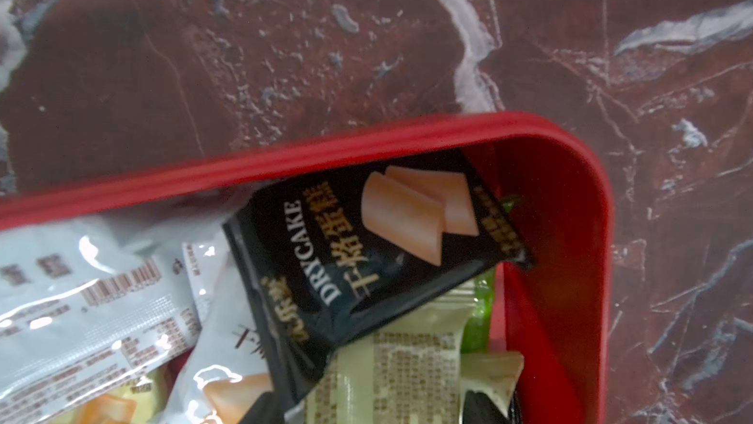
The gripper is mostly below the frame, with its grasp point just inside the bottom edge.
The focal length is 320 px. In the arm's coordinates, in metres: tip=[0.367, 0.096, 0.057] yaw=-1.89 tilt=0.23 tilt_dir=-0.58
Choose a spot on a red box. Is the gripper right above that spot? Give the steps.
Red box: pixel (570, 409)
Going straight down, the gripper lands at: (373, 408)
Error right in the image ~ 0.057 m
Error up in the image ~ 0.001 m
Image right, in the arm's axes = (cos(yaw), sin(yaw)) = (cos(-1.89), sin(-1.89)) = (-0.314, -0.949)
Image up, in the arm's axes = (-sin(yaw), cos(yaw)) = (0.949, -0.314)
Move = error right * image right + error up * image up = 0.057 * (-0.314, -0.949) + 0.001 * (0.949, -0.314) = (-0.017, -0.054) m
Target = tip + move = (0.367, 0.096) + (-0.017, -0.054) = (0.350, 0.042) m
Length of the move = sqrt((-0.017)**2 + (-0.054)**2) = 0.057 m
Lined up (within 0.02 m)? 0.057 >= 0.02, so no
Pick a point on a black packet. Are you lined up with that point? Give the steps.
Black packet: pixel (332, 281)
Going straight down, the gripper lands at: (373, 408)
Error right in the image ~ -0.011 m
Error up in the image ~ 0.041 m
Image right, in the arm's axes = (cos(yaw), sin(yaw)) = (cos(-1.89), sin(-1.89)) = (-0.314, -0.949)
Image up, in the arm's axes = (-sin(yaw), cos(yaw)) = (0.949, -0.314)
Move = error right * image right + error up * image up = -0.011 * (-0.314, -0.949) + 0.041 * (0.949, -0.314) = (0.042, -0.002) m
Target = tip + move = (0.367, 0.096) + (0.042, -0.002) = (0.409, 0.094) m
Length of the move = sqrt(0.042**2 + (-0.002)**2) = 0.042 m
Lined up (within 0.02 m)? 0.042 >= 0.02, so no
